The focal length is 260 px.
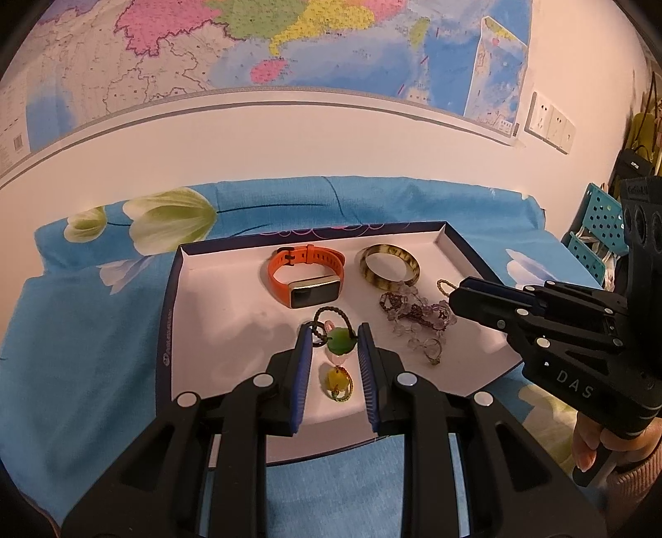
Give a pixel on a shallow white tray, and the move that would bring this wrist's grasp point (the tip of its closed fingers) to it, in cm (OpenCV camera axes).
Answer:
[215,315], offset (-9.4, 0.4, 5.8)

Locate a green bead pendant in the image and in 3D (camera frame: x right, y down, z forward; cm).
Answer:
(341, 340), at (0.5, 3.7, 12.6)

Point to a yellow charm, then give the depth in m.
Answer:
(337, 383), 0.155 m

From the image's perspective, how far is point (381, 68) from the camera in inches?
8.99

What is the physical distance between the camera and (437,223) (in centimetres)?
28.4

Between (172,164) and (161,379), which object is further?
(172,164)

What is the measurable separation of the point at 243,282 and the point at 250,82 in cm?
20.9

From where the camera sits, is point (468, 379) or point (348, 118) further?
point (348, 118)

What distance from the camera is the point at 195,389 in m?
0.140

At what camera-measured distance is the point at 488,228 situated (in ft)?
1.197

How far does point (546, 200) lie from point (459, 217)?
39.5 cm

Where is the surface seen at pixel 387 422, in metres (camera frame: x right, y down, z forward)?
(0.016, 0.047, 0.065)

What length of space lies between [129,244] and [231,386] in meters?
0.239

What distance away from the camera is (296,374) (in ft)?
0.275

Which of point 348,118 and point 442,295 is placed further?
point 348,118

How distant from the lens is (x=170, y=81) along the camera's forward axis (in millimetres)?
172

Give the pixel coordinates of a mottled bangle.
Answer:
[389, 270]

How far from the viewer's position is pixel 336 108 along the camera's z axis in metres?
0.254

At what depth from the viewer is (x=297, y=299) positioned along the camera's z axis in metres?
0.198

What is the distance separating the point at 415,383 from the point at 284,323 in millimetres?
135

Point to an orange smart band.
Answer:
(307, 276)

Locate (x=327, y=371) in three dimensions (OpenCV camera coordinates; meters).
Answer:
(-0.004, 0.073, 0.168)
